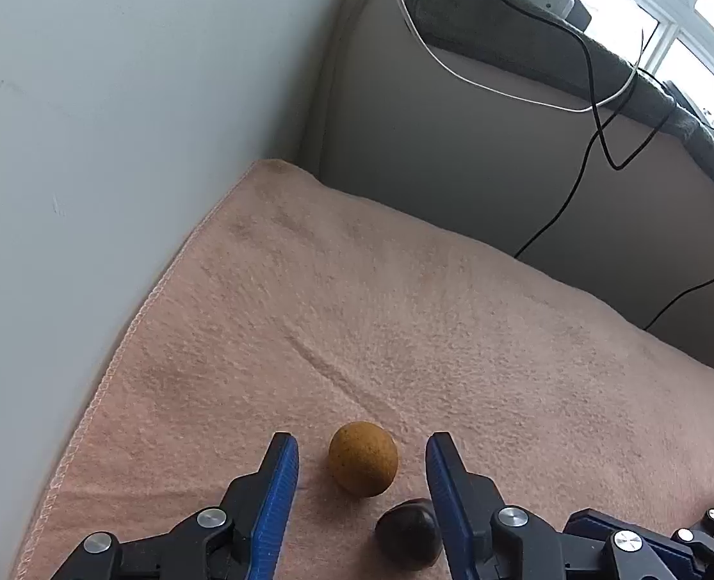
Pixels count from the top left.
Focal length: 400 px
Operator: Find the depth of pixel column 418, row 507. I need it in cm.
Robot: 11.6
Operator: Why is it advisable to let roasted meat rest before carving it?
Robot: Resting helps the meat retain more of its juices when it is carved.
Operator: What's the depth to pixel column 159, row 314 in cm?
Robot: 15.1
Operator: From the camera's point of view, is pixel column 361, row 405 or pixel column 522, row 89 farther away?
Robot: pixel column 522, row 89
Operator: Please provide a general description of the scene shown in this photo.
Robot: A pinkish fabric is spread across a surface beside a pale wall, with a round brownish-orange object and a dark rounded object resting on it. Black and blue gripper fingers reach in from the lower edge. In the background there are loose black and white cables, a grey surface and part of a bright window.
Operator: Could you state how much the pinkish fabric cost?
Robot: The price cannot be determined from the photo.
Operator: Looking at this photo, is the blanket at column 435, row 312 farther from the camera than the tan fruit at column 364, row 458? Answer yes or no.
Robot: yes
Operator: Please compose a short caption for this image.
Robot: Robotic gripper fingers are positioned around a round brownish-orange object on a soft pinkish cloth.
